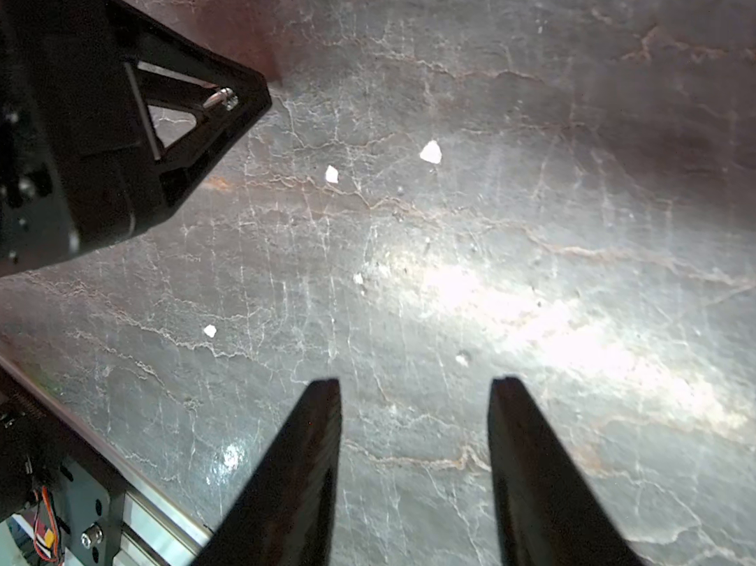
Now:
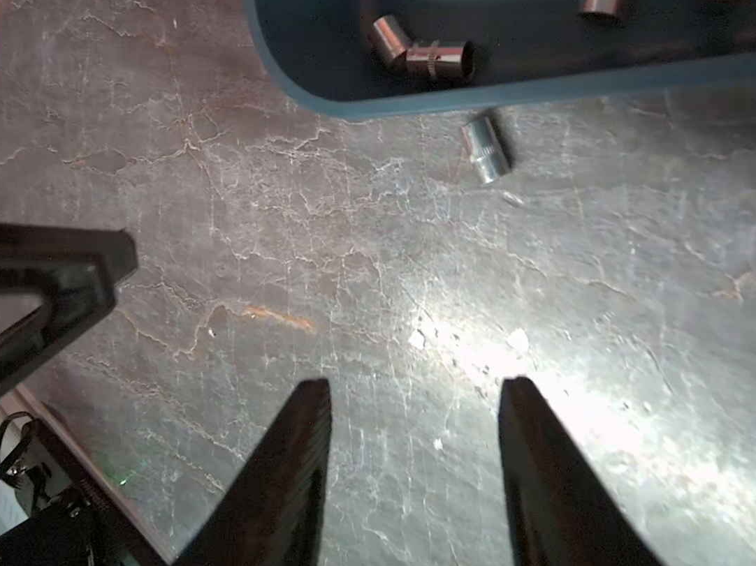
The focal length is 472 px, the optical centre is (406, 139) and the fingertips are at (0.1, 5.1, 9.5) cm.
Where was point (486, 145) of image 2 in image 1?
out of view
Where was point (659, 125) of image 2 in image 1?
out of view
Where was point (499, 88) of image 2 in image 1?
out of view
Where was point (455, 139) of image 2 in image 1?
out of view
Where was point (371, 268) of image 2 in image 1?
[281, 108]
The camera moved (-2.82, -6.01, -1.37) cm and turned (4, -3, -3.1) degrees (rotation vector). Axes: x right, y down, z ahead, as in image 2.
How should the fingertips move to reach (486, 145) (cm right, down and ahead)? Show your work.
In image 1: out of view, so can't triangulate
Depth ≈ 19.1 cm
Right of the camera = (x − centre x) × depth / focal length = (486 − 406) × 19.1 / 472 = 3.2 cm
Down from the camera = (y − centre y) × depth / focal length = (145 − 139) × 19.1 / 472 = 0.2 cm
From the fingertips = (right, down, depth) − fingertips = (3.2, 0.2, 19.1) − (0.1, 5.1, 9.5) = (3.1, -4.9, 9.6) cm
Would the fingertips close on that exact spot? no
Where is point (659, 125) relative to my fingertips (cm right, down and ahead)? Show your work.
In image 1: out of view, so can't triangulate
Depth ≈ 17.1 cm
Right of the camera = (x − centre x) × depth / focal length = (659 − 406) × 17.1 / 472 = 9.2 cm
Down from the camera = (y − centre y) × depth / focal length = (125 − 139) × 17.1 / 472 = -0.5 cm
From the fingertips = (right, down, depth) − fingertips = (9.2, -0.5, 17.1) − (0.1, 5.1, 9.5) = (9.1, -5.6, 7.6) cm
Would the fingertips close on that exact spot? no
